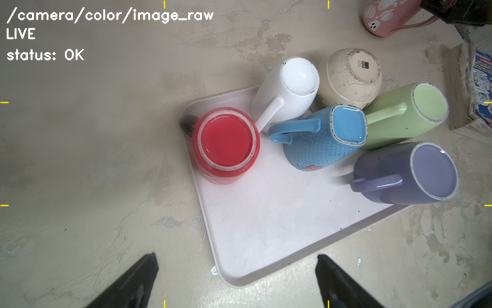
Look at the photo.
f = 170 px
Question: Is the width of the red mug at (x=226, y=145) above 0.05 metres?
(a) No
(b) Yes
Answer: b

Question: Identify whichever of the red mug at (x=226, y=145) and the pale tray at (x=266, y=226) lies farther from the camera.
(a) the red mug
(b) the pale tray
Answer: b

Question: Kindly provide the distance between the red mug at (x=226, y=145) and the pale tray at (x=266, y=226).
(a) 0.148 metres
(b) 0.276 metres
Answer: a

